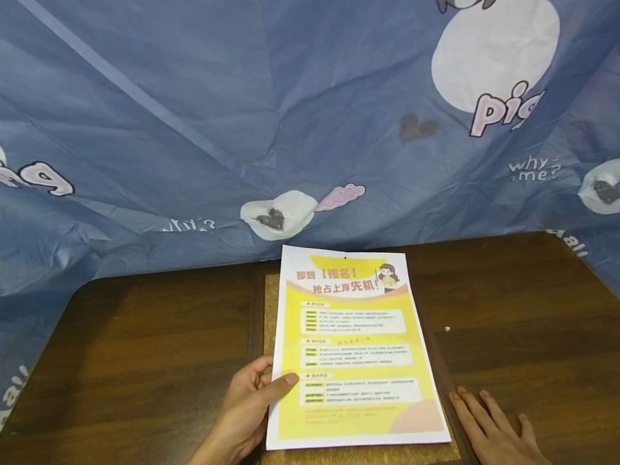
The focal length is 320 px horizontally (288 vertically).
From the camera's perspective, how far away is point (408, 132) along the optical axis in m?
0.457

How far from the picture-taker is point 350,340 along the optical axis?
0.456 meters

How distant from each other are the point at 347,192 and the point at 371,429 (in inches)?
14.23

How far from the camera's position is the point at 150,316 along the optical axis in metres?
0.605

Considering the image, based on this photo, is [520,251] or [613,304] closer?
[613,304]

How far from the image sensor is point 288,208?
48.6 centimetres

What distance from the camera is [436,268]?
637mm

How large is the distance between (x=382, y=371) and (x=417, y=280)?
0.245 meters

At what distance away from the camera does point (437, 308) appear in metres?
0.563

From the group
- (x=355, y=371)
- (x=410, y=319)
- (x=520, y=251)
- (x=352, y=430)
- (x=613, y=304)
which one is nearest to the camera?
(x=352, y=430)

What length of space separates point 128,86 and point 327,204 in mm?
324

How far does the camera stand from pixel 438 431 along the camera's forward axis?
36.6cm

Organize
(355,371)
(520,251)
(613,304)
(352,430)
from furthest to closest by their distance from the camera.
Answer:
(520,251), (613,304), (355,371), (352,430)

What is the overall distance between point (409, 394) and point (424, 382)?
2.7 cm

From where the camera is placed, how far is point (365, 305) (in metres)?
0.491

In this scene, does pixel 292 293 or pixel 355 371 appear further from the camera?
pixel 292 293

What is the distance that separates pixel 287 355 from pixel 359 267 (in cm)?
18.9

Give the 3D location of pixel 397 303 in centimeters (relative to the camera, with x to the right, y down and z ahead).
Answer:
(13.5, 12.1, 49.2)

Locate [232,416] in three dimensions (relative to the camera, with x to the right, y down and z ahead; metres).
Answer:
(-0.082, 0.219, 0.355)

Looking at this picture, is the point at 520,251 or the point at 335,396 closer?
the point at 335,396

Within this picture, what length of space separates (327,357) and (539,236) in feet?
1.882

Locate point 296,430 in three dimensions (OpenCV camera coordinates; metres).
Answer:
(-0.015, 0.250, 0.372)

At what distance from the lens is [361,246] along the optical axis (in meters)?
0.641
